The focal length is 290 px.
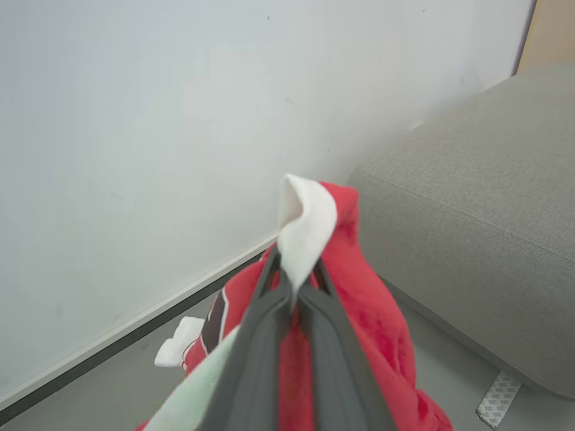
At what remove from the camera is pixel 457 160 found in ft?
1.854

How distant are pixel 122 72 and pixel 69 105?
98 millimetres

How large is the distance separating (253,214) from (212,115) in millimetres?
273

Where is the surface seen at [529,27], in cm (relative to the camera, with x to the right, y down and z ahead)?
(95.9, -74.9, 112.8)

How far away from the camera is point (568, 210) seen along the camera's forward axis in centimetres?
42.0

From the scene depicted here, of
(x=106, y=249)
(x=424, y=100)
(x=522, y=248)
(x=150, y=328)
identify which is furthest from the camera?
(x=424, y=100)

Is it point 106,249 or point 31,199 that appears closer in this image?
point 31,199

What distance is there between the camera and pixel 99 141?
1.625 feet

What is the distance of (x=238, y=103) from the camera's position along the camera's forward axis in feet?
2.037

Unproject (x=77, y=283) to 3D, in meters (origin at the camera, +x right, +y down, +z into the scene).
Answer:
(-0.419, 0.136, 0.566)

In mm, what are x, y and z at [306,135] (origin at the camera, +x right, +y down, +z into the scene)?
(52, -208, 771)

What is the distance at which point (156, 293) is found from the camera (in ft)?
2.259

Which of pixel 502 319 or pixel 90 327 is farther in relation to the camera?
pixel 90 327

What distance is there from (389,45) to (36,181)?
0.874 meters

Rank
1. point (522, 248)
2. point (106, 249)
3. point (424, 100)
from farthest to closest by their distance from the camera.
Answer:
point (424, 100)
point (106, 249)
point (522, 248)

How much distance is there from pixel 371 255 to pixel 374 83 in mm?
509

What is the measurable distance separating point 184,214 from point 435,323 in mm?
587

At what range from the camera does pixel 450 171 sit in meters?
0.544

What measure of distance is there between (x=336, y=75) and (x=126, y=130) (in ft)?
1.672

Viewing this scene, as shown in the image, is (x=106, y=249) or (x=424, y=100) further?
(x=424, y=100)

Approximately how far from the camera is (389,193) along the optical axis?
1.874 feet

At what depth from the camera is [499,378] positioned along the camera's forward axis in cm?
53.1

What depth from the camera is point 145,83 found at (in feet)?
1.650
